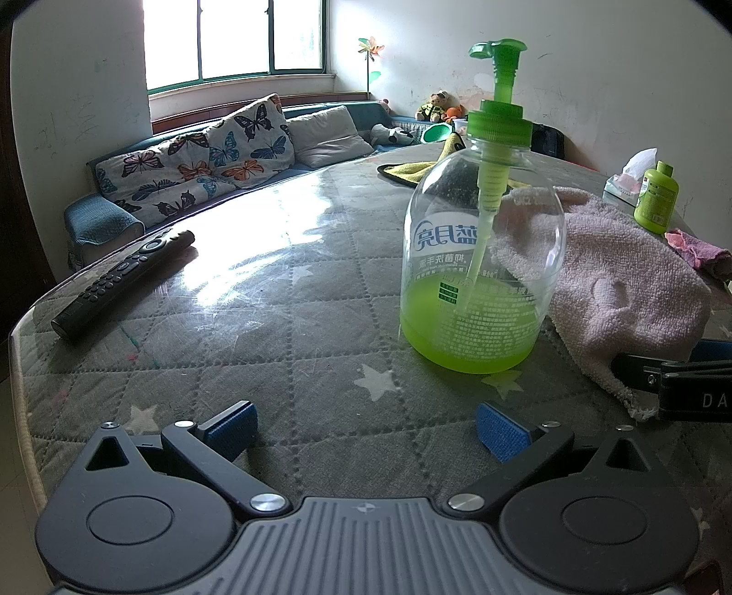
**The point at 424,110 — depth? Use cm. Leave out the unit.**
225.7

**The point at 178,131 — depth? Use cm. Leave out the unit.**
135.3

**The point at 467,359 — depth? Use cm. Leave out the unit.**
16.1

**The point at 608,91 — depth? Use cm. Leave out the unit.**
139.7

**The point at 529,453 — depth? Use cm. Leave out the unit.**
7.6

**The point at 286,254 — depth? Use cm. Leave out the unit.**
27.1

